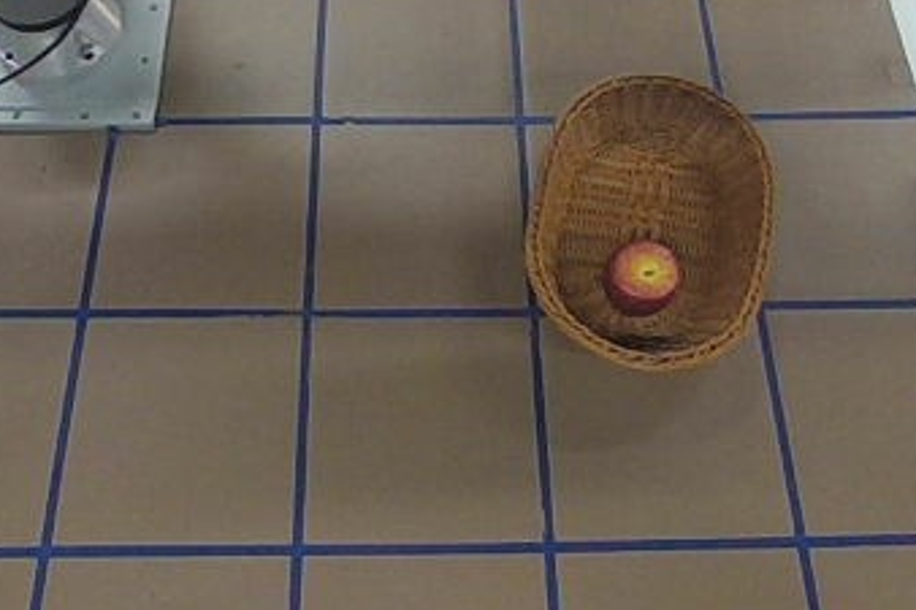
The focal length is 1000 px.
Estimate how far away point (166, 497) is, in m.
0.974
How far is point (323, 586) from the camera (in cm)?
93.3
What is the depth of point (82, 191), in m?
1.140
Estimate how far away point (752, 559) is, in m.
0.937
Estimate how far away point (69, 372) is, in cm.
103.2
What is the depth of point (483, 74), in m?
1.217
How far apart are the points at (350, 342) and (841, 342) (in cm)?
51.1
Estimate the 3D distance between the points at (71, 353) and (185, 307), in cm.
12.4
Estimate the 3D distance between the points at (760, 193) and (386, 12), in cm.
50.4
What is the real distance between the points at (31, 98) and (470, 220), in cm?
53.9
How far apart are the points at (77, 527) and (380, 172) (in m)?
0.483
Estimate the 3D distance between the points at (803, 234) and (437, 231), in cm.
40.4
